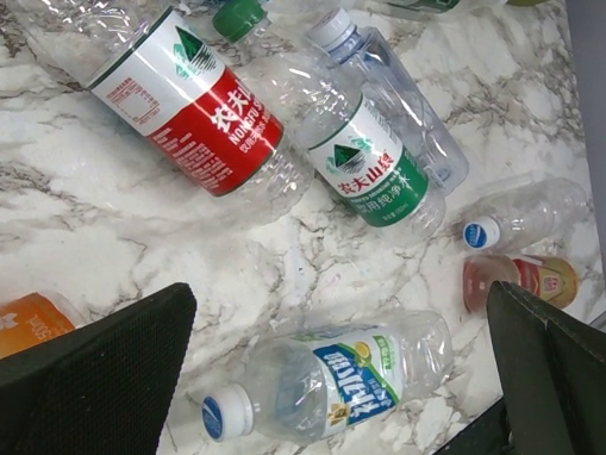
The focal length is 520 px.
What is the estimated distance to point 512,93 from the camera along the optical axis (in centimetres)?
61.9

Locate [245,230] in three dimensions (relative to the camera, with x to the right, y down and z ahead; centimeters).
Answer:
(-3.9, 0.2, 36.8)

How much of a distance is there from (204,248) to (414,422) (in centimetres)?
26.3

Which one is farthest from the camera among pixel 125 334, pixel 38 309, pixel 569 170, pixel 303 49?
pixel 569 170

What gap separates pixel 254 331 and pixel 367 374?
0.278 feet

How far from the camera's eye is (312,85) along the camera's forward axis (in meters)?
0.353

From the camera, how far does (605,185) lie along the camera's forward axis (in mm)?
783

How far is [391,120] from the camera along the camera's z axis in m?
0.400

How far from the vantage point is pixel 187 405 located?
0.334 m

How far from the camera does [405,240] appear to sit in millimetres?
416

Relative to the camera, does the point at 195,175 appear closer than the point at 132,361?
No

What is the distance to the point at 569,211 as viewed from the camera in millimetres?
575

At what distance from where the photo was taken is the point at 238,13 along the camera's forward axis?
1.070 feet

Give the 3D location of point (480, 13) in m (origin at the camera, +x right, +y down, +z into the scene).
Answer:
(0.209, -0.251, 0.584)

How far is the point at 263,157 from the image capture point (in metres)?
0.306

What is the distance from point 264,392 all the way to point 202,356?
5.1cm

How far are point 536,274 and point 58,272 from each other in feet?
1.369

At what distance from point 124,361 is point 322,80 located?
0.284m

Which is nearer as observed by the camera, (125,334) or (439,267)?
(125,334)

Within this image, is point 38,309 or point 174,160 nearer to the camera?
point 38,309

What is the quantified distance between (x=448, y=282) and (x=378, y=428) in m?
0.161

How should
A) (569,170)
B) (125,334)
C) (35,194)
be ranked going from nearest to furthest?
(125,334) < (35,194) < (569,170)

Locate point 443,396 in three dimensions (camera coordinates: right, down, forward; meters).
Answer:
(0.139, 0.166, 0.495)
